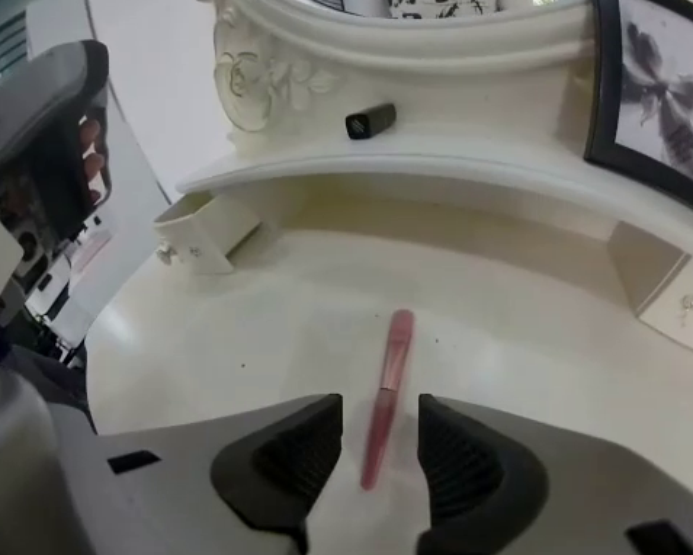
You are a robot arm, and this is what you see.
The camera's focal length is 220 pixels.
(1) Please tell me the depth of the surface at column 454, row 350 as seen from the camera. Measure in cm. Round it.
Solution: About 13 cm.
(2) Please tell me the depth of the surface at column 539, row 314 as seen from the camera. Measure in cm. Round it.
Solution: About 12 cm.
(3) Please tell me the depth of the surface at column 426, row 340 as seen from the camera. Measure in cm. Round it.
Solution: About 14 cm.
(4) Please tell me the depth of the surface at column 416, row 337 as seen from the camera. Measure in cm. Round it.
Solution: About 14 cm.
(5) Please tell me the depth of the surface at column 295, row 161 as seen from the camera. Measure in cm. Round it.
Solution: About 17 cm.
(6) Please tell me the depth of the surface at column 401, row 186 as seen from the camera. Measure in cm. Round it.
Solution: About 26 cm.
